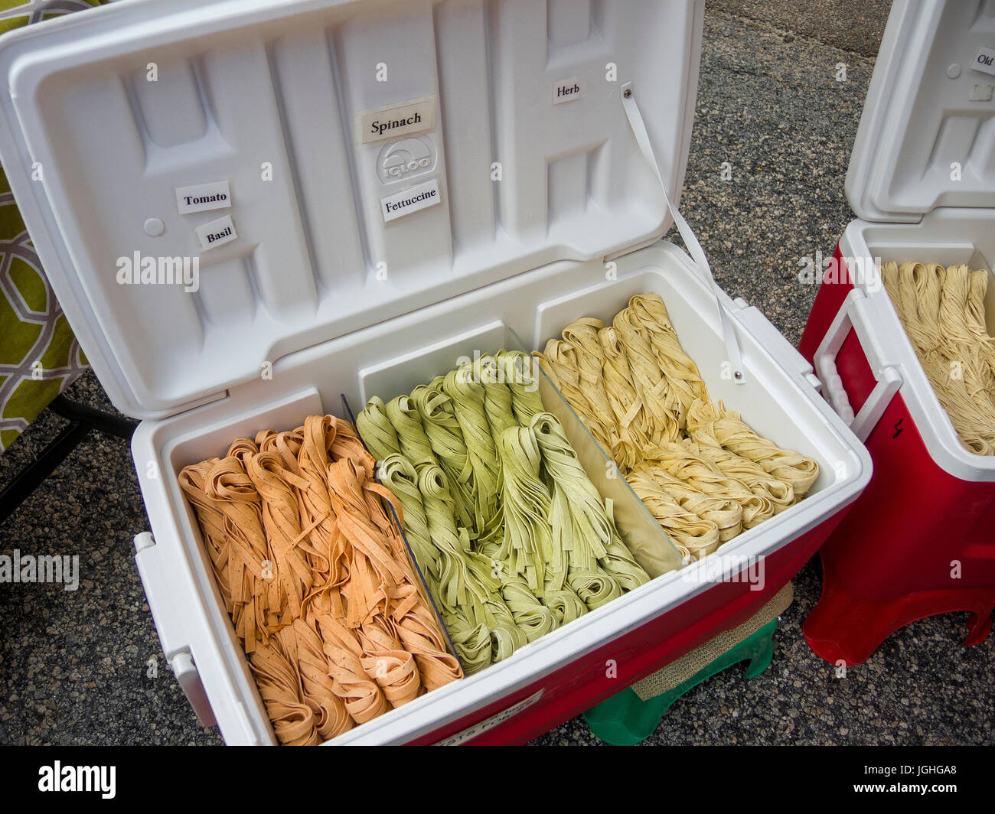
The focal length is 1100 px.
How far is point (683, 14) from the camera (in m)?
1.042
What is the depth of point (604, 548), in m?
1.082
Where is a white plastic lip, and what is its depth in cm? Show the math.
Pixel: (560, 642)
Edge pixels: (158, 622), (834, 413)
Apparent size = √((834 - 158)² + (622 - 413)²) = 708 px
Physical size ≈ 63.6 cm
Distance = focal length × physical size / apparent size = 1100 × 63.6 / 708 = 98.8 cm
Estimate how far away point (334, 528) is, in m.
1.066
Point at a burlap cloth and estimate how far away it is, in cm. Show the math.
Pixel: (712, 648)
Edge pixels: (640, 695), (793, 594)
Apparent size = √((793 - 640)² + (695 - 594)²) = 183 px
Physical size ≈ 20.4 cm
Distance = focal length × physical size / apparent size = 1100 × 20.4 / 183 = 122.6 cm
